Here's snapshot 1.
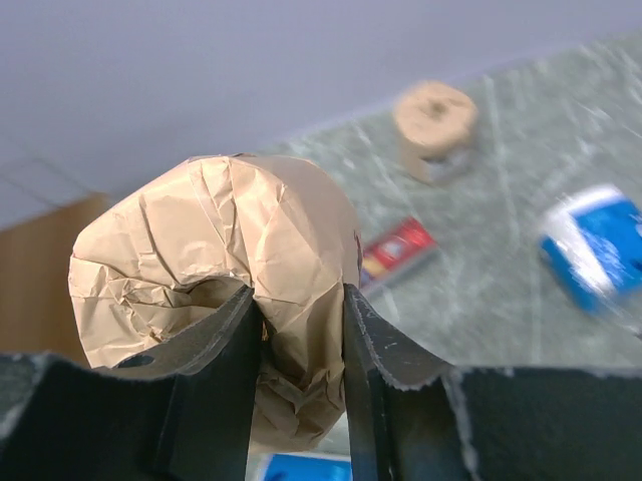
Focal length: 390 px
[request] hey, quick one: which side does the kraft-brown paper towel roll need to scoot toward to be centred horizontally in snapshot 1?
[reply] Left
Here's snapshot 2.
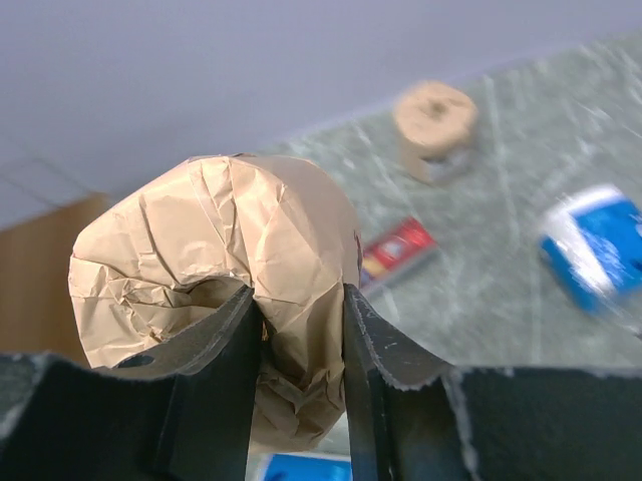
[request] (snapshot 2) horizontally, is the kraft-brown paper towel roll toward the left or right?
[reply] Right
